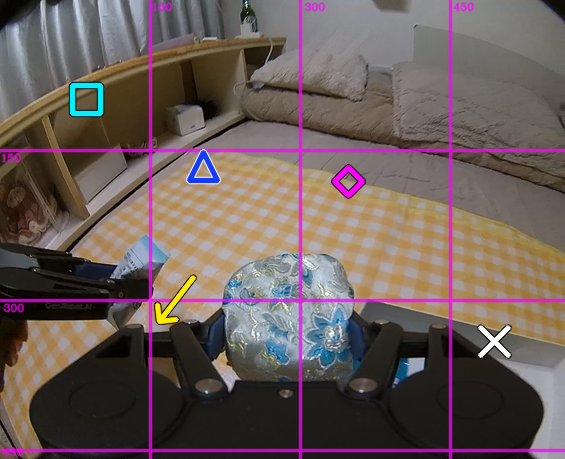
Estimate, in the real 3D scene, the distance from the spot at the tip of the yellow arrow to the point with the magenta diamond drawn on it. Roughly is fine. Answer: 46 cm or so.
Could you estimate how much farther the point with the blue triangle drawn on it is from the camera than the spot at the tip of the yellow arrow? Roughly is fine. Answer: 30 cm.
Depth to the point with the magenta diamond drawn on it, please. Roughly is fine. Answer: The camera is 55 cm from the point with the magenta diamond drawn on it.
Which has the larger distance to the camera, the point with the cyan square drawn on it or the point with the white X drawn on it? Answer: The point with the cyan square drawn on it is further.
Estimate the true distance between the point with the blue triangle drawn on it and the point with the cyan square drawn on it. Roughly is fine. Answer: Just about 37 cm.
